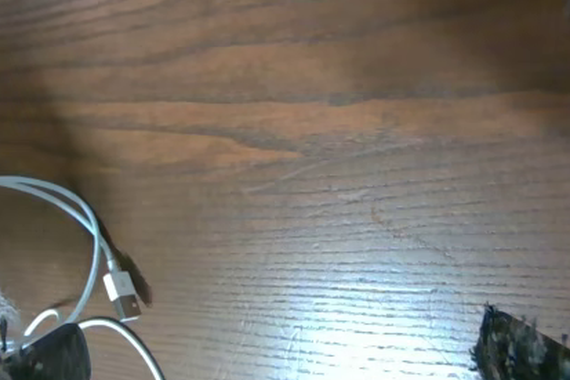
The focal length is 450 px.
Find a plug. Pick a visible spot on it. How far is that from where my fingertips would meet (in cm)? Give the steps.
Where the fingertips would meet: at (269, 370), depth ≈ 9.5 cm
Plug: at (116, 281), depth ≈ 23.8 cm
Forward = object depth - fingertip depth = 23.8 - 9.5 = 14.3 cm
Right of the fingertips ≈ -8.2 cm
Down from the fingertips ≈ 0.5 cm
Straight-line distance = sqrt(forward^2 + right^2 + down^2) = sqrt(14.3^2 + (-8.2)^2 + 0.5^2) = 16.5 cm
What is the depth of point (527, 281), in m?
0.163
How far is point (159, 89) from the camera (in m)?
0.217
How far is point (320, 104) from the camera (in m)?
0.186
